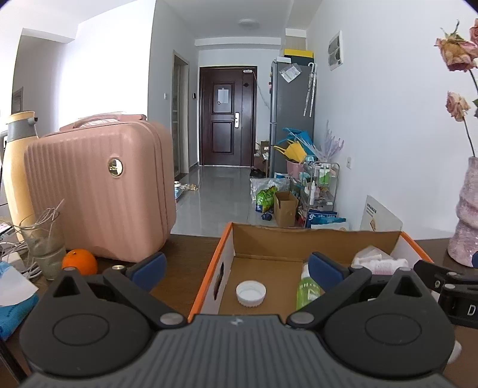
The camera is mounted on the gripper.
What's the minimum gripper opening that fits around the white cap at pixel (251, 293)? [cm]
The white cap at pixel (251, 293): about 4.1 cm.
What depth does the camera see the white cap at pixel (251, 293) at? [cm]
Maybe 28.0 cm.
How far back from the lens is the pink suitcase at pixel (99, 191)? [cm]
About 28.8 cm.
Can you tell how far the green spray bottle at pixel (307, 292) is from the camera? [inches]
It's 10.2 in away.
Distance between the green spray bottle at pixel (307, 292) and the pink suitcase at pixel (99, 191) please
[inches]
The distance is about 12.8 in.
